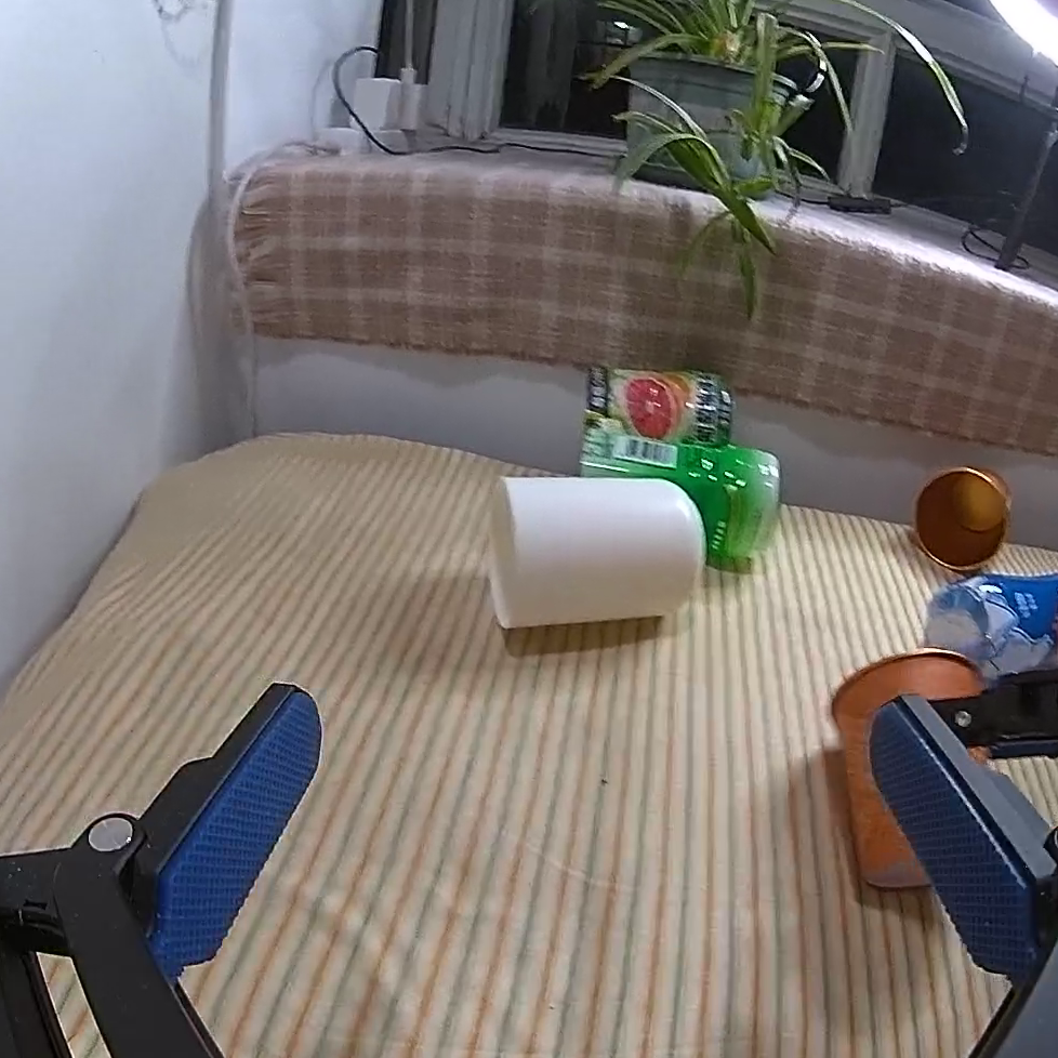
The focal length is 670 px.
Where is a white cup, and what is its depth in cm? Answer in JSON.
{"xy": [577, 547], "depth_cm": 29.8}
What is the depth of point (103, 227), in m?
0.310
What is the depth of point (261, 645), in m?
0.290
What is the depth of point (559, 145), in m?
1.037
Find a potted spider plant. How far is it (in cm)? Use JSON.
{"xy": [685, 68], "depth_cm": 45.7}
